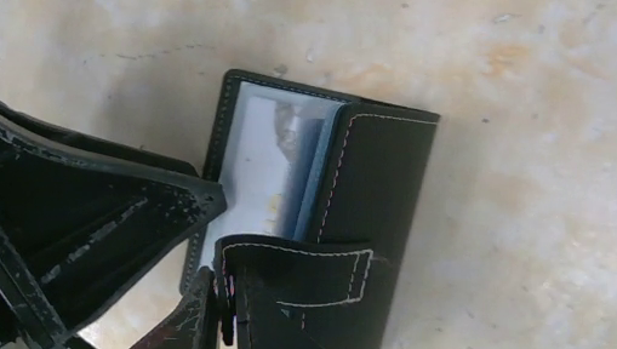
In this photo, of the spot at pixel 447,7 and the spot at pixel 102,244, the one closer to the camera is the spot at pixel 102,244.
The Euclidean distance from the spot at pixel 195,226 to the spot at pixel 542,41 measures 143 mm.
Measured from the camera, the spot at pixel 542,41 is 199 mm away.
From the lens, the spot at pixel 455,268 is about 211 mm away.
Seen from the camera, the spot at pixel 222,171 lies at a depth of 223 mm.
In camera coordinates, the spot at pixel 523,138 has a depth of 202 mm.
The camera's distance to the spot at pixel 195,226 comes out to 201 mm.
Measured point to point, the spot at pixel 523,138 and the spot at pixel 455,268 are 55 mm apart.
